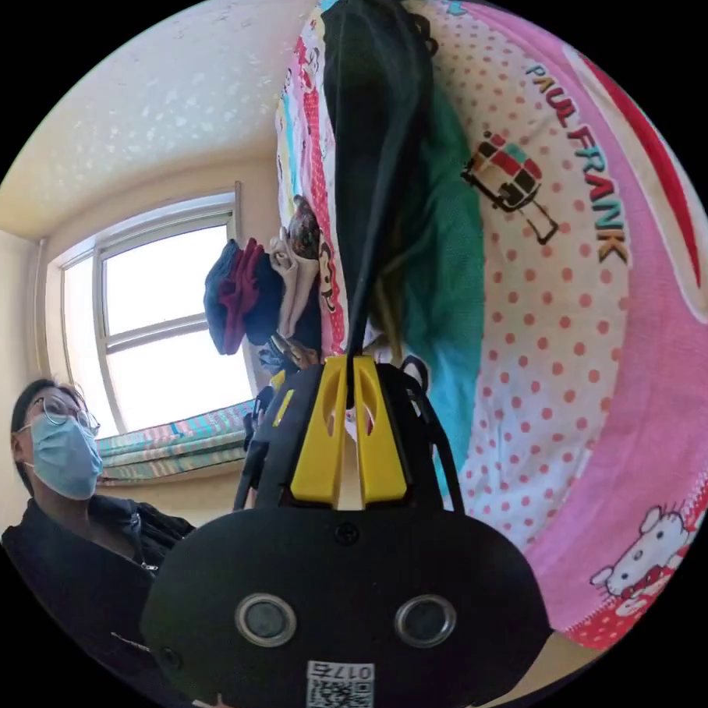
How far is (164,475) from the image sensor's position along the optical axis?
86.0 centimetres

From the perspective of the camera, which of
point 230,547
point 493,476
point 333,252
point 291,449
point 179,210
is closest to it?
point 230,547

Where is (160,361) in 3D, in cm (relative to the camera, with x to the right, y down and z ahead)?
(-127.7, 3.3, 110.1)

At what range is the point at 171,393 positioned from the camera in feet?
3.73

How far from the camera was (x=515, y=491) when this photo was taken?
11.2 cm

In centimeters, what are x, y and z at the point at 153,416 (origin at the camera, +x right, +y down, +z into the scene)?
(-139.0, 41.8, 108.3)

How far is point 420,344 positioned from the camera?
200 mm

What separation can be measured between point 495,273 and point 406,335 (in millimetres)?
103

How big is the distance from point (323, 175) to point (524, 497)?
20.90 inches

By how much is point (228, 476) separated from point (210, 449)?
286 millimetres

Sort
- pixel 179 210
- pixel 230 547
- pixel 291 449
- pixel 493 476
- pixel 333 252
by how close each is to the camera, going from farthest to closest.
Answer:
pixel 179 210, pixel 333 252, pixel 493 476, pixel 291 449, pixel 230 547

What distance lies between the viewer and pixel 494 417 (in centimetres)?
13.5

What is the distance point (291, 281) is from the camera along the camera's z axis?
18.41 inches

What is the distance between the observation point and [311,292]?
51.4 cm

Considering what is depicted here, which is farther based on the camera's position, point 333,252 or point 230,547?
point 333,252

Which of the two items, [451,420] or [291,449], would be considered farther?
[451,420]

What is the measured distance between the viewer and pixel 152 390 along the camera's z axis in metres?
1.08

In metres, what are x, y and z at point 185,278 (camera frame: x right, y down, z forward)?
(-1.104, -0.512, 1.144)

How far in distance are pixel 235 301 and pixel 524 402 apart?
50.5cm

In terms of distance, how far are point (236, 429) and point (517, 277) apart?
132.7 cm

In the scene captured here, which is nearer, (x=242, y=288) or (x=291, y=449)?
(x=291, y=449)

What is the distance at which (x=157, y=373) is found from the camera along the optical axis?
3.586ft

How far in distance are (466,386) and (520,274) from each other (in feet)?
0.30
